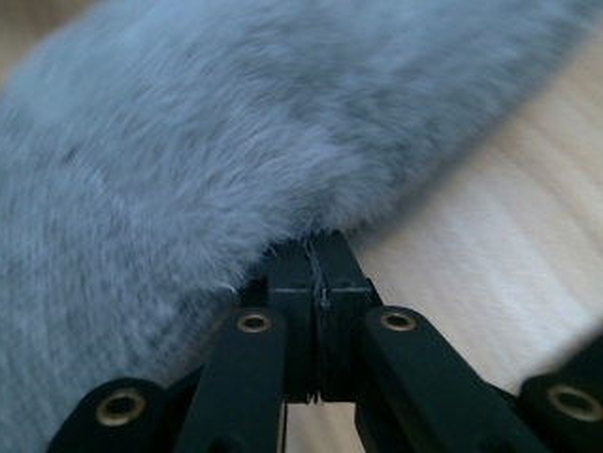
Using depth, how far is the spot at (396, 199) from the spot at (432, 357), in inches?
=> 2.7
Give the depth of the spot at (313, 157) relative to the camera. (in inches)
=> 4.1
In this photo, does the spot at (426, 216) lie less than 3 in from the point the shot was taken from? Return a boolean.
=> False
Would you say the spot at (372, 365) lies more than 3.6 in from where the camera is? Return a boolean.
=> False
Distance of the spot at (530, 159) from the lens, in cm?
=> 14.6
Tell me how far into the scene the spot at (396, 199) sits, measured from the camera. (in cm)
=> 12.4
